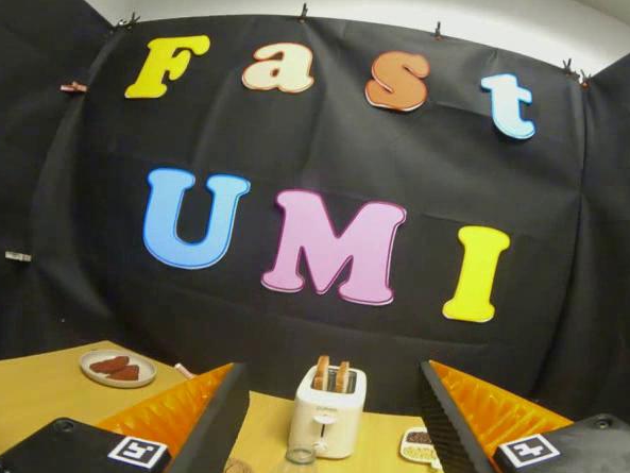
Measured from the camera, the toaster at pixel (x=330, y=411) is 509 millimeters away.
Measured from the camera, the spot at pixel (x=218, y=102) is 1024 millimeters away.
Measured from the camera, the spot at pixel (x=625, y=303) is 650 millimeters away.
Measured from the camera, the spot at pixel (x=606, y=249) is 765 millimeters away.
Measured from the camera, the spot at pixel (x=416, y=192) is 915 millimeters away.
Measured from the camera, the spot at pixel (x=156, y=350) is 941 millimeters away.
